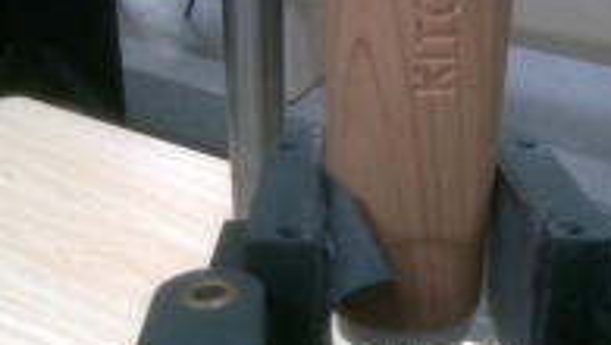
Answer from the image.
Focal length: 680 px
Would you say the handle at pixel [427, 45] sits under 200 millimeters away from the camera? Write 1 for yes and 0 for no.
1

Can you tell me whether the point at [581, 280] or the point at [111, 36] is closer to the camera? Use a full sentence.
Looking at the point at [581, 280] and the point at [111, 36], the camera sits closer to the point at [581, 280].

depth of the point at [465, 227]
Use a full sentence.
From the lens, the point at [465, 227] is about 92 millimeters away.

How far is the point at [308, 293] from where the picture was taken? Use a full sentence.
From the lens, the point at [308, 293] is about 78 millimeters away.

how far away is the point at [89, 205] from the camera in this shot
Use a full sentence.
The distance from the camera to the point at [89, 205] is 578 millimeters.

